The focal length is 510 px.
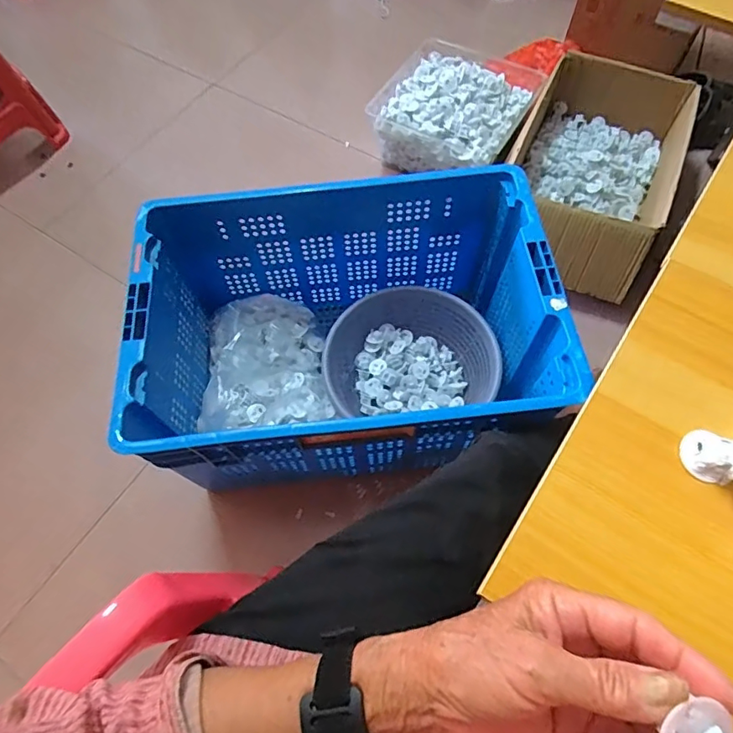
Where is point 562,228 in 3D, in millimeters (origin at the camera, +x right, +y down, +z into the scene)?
(358, -252, 926)

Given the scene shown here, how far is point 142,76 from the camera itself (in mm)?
1295

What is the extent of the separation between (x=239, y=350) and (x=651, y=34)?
4.184 feet

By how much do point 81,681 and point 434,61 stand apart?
1.265 meters

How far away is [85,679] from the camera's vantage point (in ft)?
1.069

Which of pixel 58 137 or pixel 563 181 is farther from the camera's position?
pixel 58 137

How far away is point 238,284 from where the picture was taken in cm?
92.8

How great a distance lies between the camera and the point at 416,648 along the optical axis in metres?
0.259

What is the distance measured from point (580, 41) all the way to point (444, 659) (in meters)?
1.519

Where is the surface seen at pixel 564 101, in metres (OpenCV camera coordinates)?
(0.463, -0.618, 1.183)

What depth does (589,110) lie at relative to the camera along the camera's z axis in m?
1.184

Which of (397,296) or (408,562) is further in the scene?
(397,296)

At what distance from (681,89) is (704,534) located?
3.824ft

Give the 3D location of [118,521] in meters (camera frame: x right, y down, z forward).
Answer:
(-0.441, 0.275, 0.900)

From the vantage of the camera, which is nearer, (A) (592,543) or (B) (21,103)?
(A) (592,543)

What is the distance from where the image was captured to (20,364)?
117.6 cm

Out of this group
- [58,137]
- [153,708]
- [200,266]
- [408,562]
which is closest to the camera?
[153,708]

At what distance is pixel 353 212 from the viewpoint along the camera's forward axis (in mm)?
806

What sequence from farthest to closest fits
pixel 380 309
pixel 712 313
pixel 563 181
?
1. pixel 563 181
2. pixel 380 309
3. pixel 712 313

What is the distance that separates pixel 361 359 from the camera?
930mm

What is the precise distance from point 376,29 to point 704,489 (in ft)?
5.159

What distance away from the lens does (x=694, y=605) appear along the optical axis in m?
0.297

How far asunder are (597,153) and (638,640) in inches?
45.07
